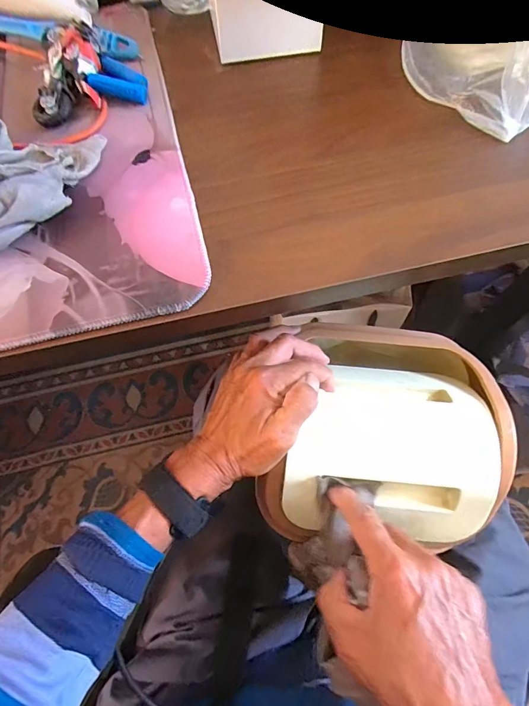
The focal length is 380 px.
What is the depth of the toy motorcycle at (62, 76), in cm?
34.6
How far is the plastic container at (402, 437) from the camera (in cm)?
38.5
